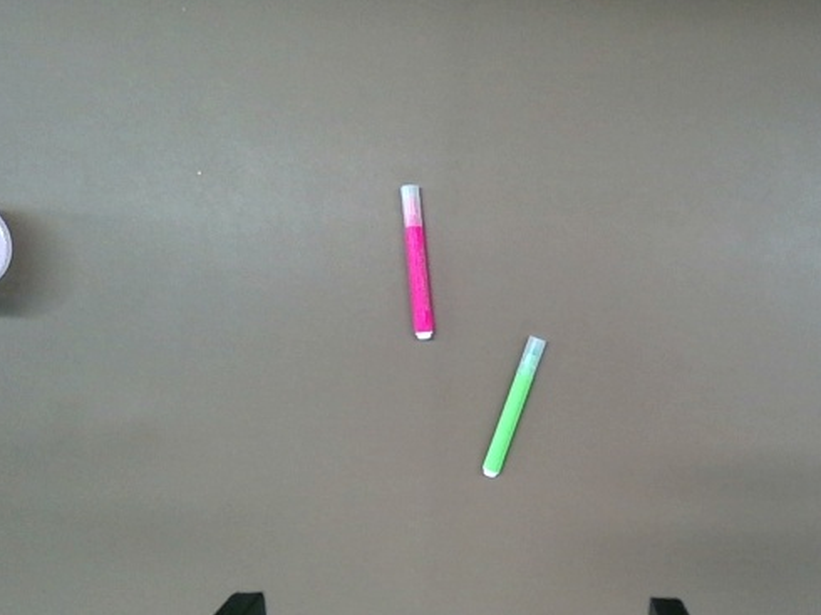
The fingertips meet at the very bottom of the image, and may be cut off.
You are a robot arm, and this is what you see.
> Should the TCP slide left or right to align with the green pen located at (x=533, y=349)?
Right
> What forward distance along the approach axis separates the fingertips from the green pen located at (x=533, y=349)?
Around 0.418 m
